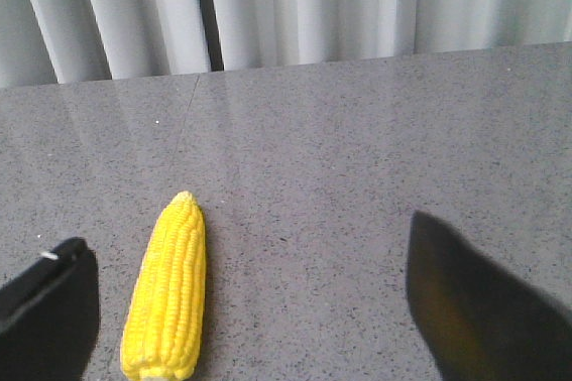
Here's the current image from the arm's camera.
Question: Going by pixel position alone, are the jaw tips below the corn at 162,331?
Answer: No.

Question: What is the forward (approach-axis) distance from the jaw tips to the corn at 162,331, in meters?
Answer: 0.155 meters forward.

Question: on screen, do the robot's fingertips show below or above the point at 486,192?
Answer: In the shot, the robot's fingertips are below the point at 486,192.

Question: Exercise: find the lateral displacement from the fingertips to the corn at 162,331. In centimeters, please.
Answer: Roughly 5.7 centimeters left.

